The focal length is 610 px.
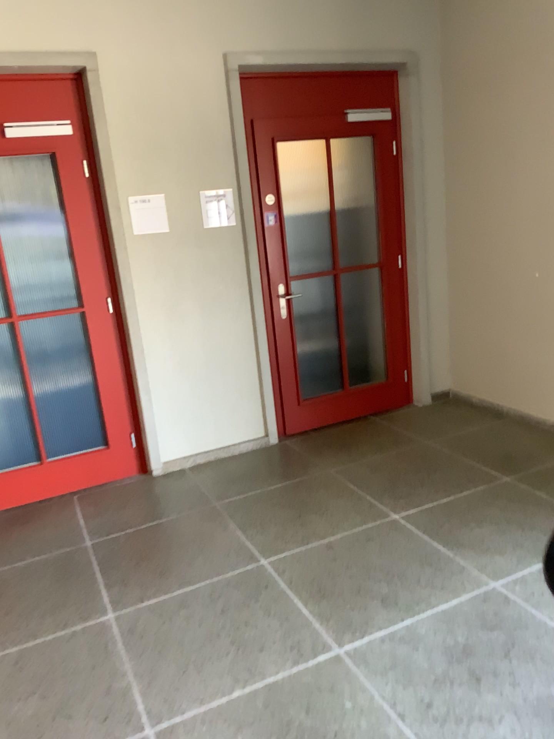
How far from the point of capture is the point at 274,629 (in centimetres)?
232

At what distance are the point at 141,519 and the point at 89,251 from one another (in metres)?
1.57

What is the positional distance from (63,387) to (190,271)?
1034 millimetres

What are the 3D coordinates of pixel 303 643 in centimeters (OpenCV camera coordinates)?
(10, 103, 223)

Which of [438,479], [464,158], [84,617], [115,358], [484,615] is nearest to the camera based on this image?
[484,615]

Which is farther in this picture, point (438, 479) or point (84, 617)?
point (438, 479)

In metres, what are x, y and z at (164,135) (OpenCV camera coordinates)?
(-0.65, -1.32, 3.58)

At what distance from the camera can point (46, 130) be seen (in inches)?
132

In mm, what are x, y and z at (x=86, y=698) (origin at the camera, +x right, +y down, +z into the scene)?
(-638, 1137, 2068)

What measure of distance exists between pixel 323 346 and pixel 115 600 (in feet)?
8.42

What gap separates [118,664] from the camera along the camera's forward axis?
87.3 inches

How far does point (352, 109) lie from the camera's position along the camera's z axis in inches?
162

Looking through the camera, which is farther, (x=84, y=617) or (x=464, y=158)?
(x=464, y=158)

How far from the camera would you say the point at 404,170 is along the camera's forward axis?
4293 millimetres

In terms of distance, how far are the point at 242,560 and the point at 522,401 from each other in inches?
89.3

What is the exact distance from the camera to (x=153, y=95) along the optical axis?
351cm

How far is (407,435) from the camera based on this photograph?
4117 mm

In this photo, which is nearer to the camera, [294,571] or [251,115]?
[294,571]

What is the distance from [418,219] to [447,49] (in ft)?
3.72

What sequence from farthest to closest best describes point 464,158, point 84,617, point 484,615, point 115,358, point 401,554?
1. point 464,158
2. point 115,358
3. point 401,554
4. point 84,617
5. point 484,615

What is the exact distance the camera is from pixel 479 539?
2.76 m

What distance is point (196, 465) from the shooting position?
12.9 feet

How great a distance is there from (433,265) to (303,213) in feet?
3.57
